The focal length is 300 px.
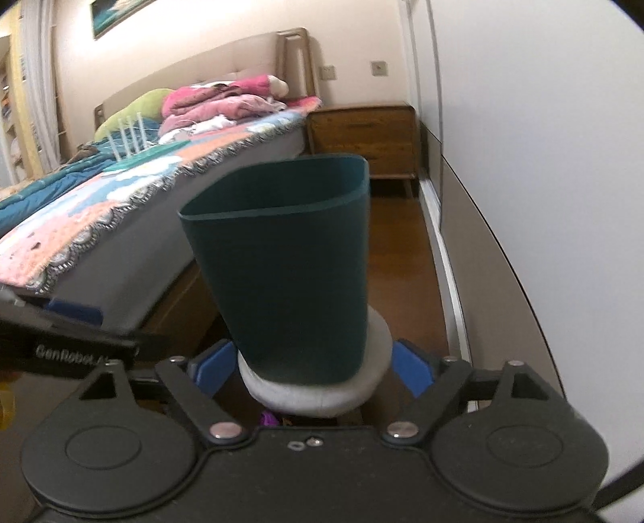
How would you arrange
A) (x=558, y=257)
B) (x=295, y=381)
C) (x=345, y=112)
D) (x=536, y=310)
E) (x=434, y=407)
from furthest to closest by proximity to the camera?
(x=345, y=112) > (x=295, y=381) > (x=536, y=310) > (x=558, y=257) > (x=434, y=407)

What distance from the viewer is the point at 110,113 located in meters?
1.56

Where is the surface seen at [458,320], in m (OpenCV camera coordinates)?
(0.296, 0.100, 0.589)

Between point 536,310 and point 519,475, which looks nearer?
point 519,475

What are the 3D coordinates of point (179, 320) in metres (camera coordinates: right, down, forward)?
(-0.253, 0.084, 0.493)

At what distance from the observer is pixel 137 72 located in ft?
4.68

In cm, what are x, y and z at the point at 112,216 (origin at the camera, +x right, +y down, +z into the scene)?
(-30.5, -8.4, 35.8)

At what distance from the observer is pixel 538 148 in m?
0.22

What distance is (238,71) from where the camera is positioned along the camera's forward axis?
4.363 ft

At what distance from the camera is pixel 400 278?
0.89 meters

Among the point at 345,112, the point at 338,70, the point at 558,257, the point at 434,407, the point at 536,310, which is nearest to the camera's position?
the point at 434,407

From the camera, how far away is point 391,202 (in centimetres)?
134.1

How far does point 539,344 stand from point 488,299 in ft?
0.62

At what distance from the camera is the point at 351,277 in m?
0.32

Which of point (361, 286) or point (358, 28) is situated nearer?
point (361, 286)

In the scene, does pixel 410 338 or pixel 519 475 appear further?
pixel 410 338

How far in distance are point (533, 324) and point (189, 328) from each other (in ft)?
1.79

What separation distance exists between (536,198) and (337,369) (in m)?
0.33

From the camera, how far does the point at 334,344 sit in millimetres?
372

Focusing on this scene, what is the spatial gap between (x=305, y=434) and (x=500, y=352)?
0.39 meters

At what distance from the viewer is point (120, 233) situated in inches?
14.74

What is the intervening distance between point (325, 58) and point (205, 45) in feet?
2.46

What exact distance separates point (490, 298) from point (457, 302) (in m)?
0.24
